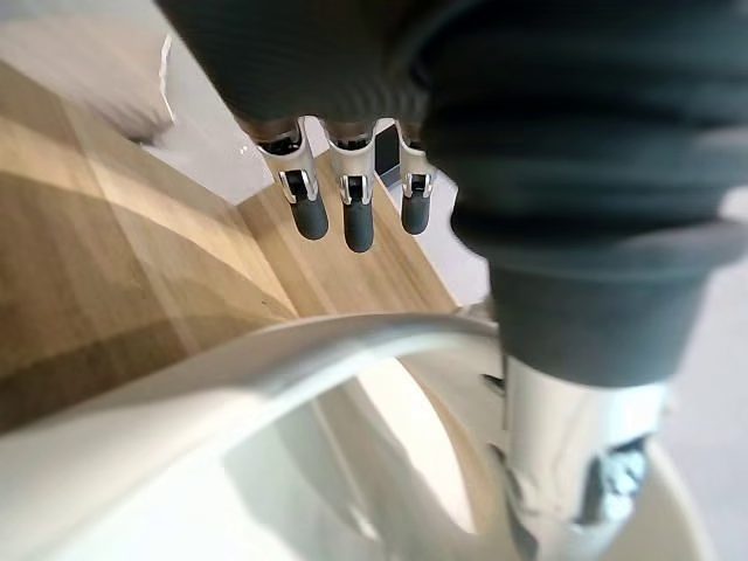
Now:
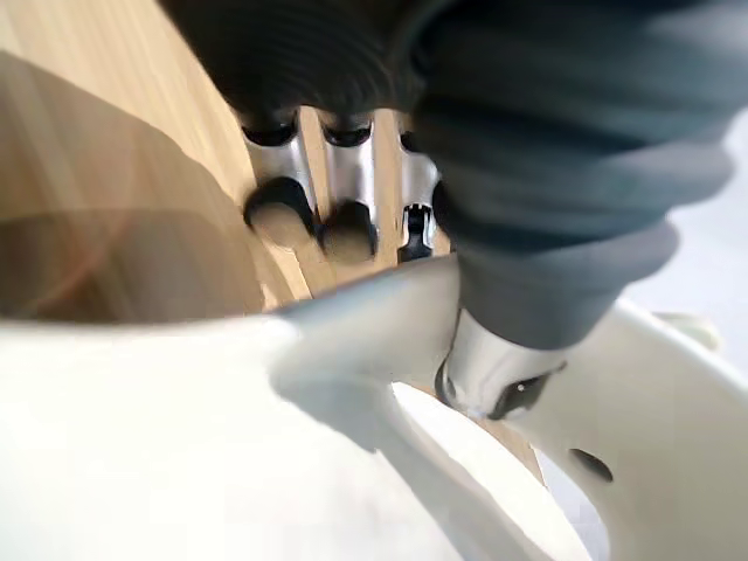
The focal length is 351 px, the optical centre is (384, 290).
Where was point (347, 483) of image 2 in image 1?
out of view
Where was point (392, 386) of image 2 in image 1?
out of view
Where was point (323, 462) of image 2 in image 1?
out of view
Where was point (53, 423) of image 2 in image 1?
out of view
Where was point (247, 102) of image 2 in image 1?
on the gripper
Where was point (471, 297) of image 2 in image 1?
on the gripper
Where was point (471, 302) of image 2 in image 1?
on the gripper
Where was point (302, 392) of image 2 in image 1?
out of view
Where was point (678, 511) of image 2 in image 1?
out of view
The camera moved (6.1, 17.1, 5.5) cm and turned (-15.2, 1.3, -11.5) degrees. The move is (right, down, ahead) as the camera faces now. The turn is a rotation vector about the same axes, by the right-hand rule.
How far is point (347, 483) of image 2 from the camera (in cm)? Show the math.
Same point in image 1: out of view, so can't triangulate
Depth ≈ 6.5 cm
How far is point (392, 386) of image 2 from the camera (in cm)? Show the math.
Same point in image 1: out of view, so can't triangulate
Depth ≈ 9.5 cm
